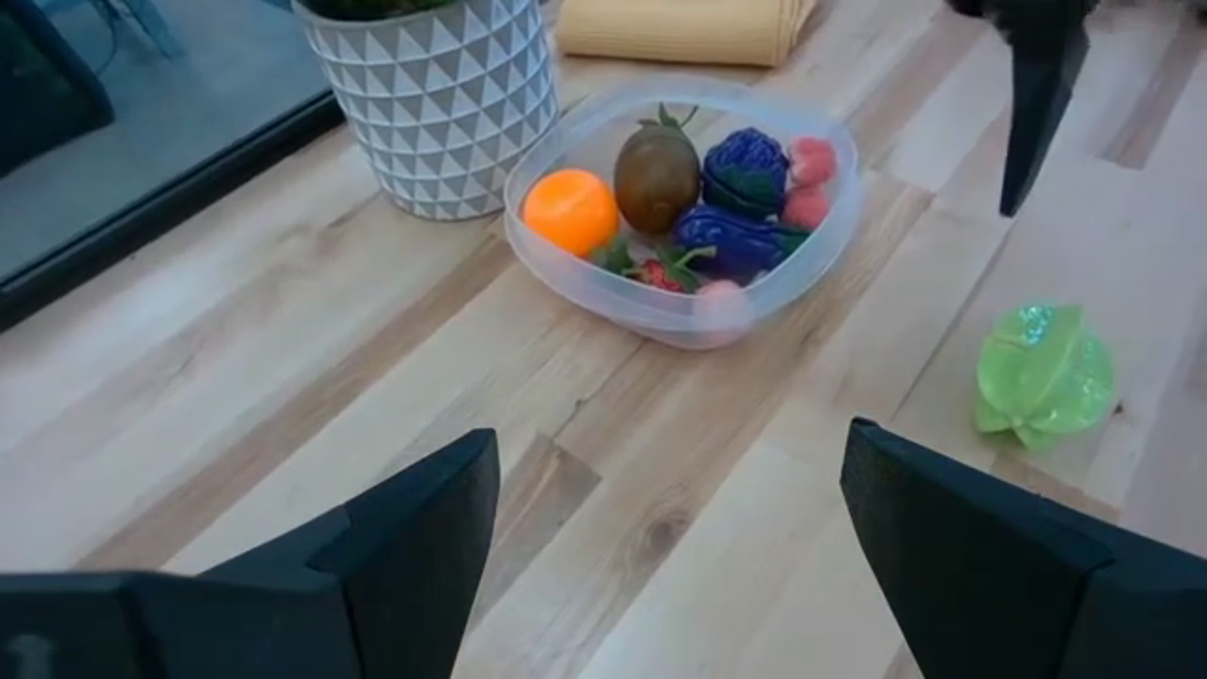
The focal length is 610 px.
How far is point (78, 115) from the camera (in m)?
2.197
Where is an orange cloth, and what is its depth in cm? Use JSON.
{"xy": [702, 31], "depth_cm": 46.2}
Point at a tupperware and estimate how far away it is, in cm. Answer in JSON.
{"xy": [681, 319], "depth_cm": 27.5}
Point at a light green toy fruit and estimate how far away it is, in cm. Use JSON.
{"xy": [1045, 370], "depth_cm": 24.4}
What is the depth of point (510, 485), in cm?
28.0
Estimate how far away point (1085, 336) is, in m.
0.254
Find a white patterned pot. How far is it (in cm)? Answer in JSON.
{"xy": [442, 72], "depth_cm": 31.6}
